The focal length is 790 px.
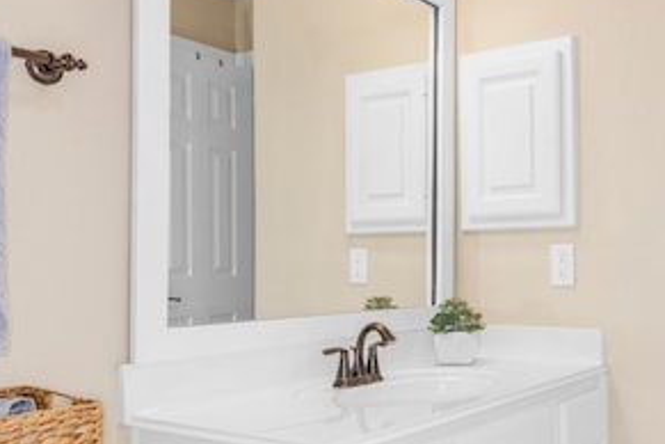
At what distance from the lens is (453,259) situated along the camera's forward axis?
8.21ft

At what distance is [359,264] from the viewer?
7.21 ft

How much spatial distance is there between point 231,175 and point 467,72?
962mm

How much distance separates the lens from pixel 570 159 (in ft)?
7.40

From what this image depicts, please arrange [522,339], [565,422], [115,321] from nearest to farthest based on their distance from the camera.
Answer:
[115,321] < [565,422] < [522,339]

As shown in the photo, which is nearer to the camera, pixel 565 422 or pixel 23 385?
pixel 23 385

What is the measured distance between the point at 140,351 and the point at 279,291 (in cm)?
42

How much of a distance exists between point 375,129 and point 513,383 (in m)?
0.84

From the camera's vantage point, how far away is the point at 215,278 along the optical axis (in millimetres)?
1815

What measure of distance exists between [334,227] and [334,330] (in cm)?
28

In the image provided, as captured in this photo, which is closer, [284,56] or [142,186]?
[142,186]

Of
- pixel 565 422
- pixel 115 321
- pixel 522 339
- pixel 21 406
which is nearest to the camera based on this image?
pixel 21 406

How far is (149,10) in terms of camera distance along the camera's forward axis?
66.5 inches

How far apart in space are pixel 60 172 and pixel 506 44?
1.43 m

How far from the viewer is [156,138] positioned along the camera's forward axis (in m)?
1.69

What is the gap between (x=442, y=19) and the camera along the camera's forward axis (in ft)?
8.26

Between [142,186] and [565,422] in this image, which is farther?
[565,422]

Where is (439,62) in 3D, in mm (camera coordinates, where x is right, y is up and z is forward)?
(345, 498, 2507)

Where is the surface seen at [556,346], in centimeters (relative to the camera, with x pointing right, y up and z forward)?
(66, -37, 225)

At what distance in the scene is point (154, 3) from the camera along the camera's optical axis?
170 centimetres

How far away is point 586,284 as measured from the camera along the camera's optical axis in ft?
7.30

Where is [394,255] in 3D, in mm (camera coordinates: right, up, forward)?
(184, -98, 2304)

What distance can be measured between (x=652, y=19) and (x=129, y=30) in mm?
1370
